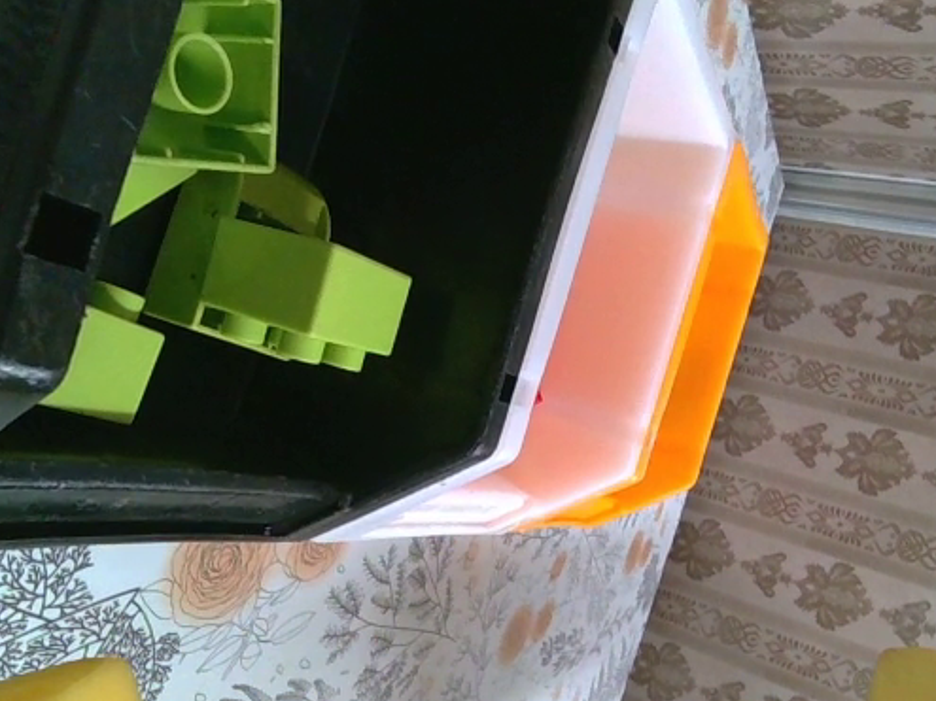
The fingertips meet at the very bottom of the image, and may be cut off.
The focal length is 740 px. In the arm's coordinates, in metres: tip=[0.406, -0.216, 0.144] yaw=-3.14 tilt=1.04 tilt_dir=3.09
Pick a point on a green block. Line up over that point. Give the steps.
Green block: at (103, 386)
Spot straight below the gripper: (103, 502)
Error right in the image: about 0.011 m
Error up in the image: about 0.017 m
Image right, in the arm's axes = (cos(yaw), sin(yaw)) = (cos(-3.14), sin(-3.14)) = (-1.000, -0.002)
Image up, in the arm's axes = (-sin(yaw), cos(yaw)) = (0.002, -1.000)
Move = error right * image right + error up * image up = 0.011 * (-1.000, -0.002) + 0.017 * (0.002, -1.000) = (-0.011, -0.017) m
New position = tip + move = (0.406, -0.216) + (-0.011, -0.017) = (0.395, -0.233) m
Distance to move = sqrt((-0.011)^2 + (-0.017)^2) = 0.02025 m
Lined up to begin with (within 0.02 m)? 0.02025 >= 0.02, so no
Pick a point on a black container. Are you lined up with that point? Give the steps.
Black container: at (443, 85)
Spot straight below the gripper: (103, 502)
Error right in the image: about 0.123 m
Error up in the image: about 0.059 m
Image right, in the arm's axes = (cos(yaw), sin(yaw)) = (cos(-3.14), sin(-3.14)) = (-1.000, -0.002)
Image up, in the arm's axes = (-sin(yaw), cos(yaw)) = (0.002, -1.000)
Move = error right * image right + error up * image up = 0.123 * (-1.000, -0.002) + 0.059 * (0.002, -1.000) = (-0.123, -0.059) m
New position = tip + move = (0.406, -0.216) + (-0.123, -0.059) = (0.283, -0.275) m
Distance to move = sqrt((-0.123)^2 + (-0.059)^2) = 0.136 m
Lined up (within 0.02 m)? 0.136 >= 0.02, so no
